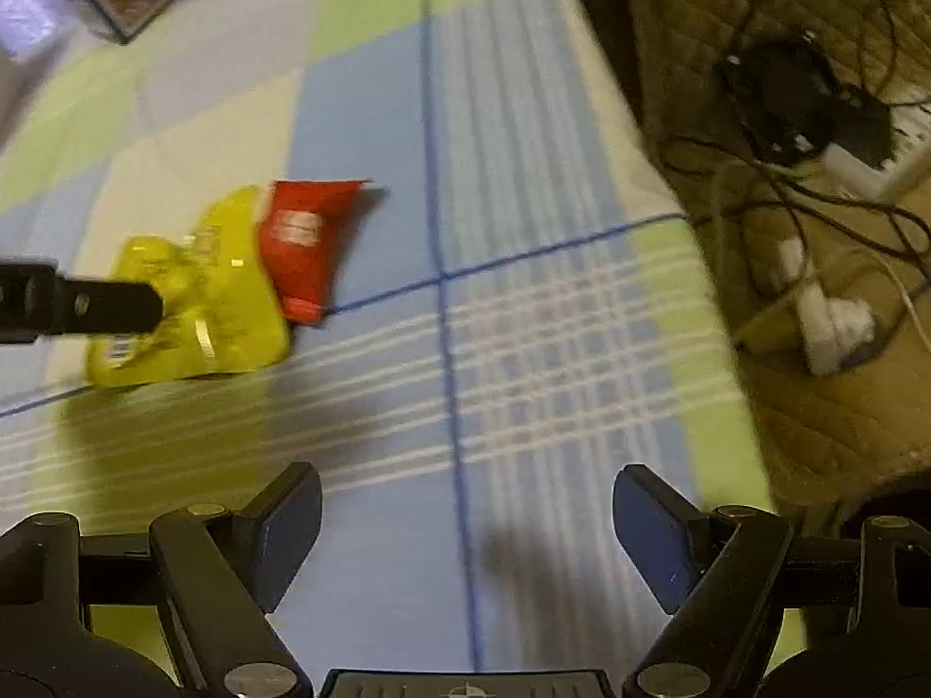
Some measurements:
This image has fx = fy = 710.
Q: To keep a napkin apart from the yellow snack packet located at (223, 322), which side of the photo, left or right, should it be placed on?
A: right
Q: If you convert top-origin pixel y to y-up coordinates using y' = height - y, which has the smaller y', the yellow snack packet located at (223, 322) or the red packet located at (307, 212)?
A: the yellow snack packet
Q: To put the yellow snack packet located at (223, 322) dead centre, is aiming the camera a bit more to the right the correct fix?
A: no
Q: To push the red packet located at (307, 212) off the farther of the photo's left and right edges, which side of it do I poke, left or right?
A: left
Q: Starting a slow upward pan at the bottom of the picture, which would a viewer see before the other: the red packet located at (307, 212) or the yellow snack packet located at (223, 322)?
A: the yellow snack packet
